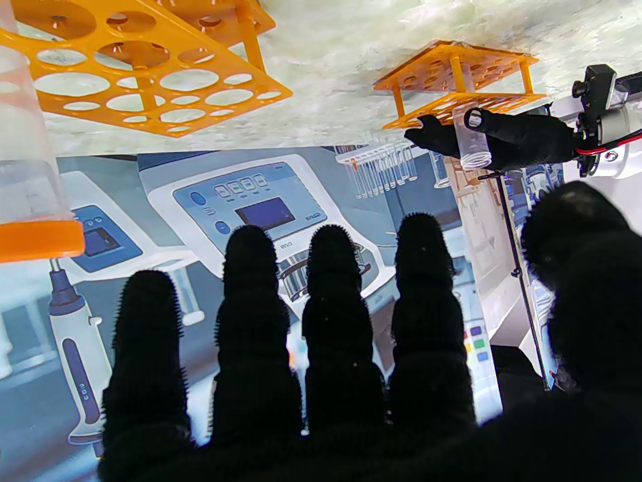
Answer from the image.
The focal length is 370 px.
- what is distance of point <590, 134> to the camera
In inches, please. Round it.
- 15 inches
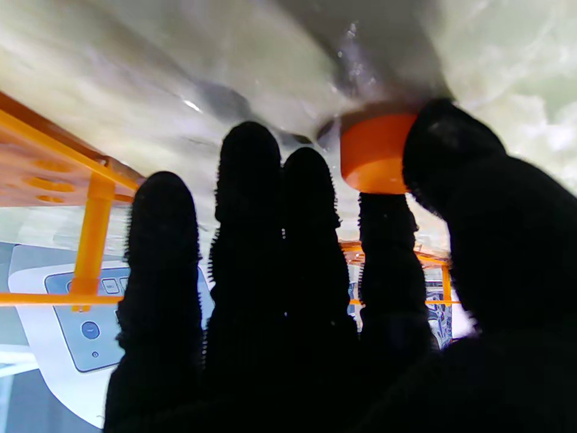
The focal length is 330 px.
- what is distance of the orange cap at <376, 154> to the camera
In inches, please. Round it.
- 4 inches
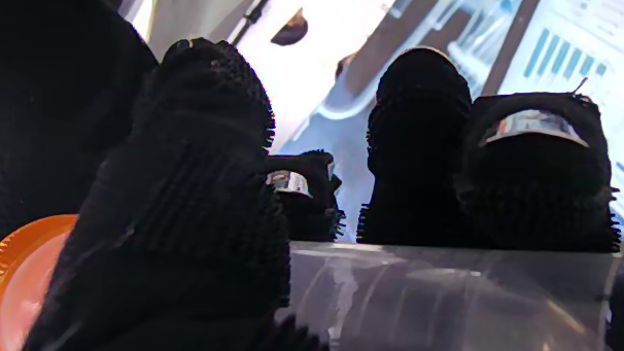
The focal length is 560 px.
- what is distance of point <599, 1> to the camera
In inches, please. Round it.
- 30 inches
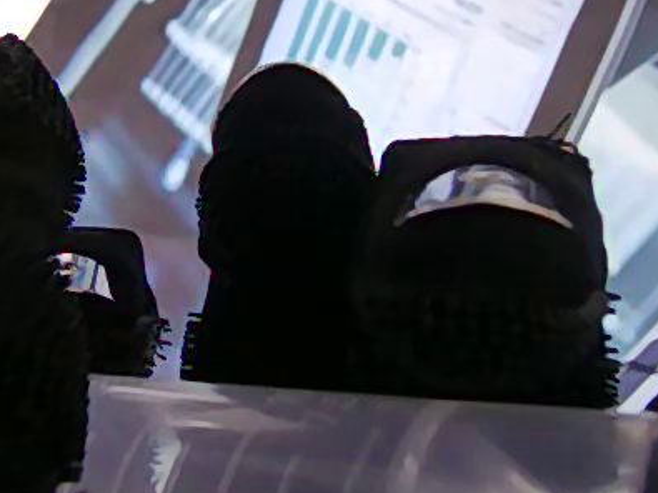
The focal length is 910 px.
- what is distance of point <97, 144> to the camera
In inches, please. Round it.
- 40 inches
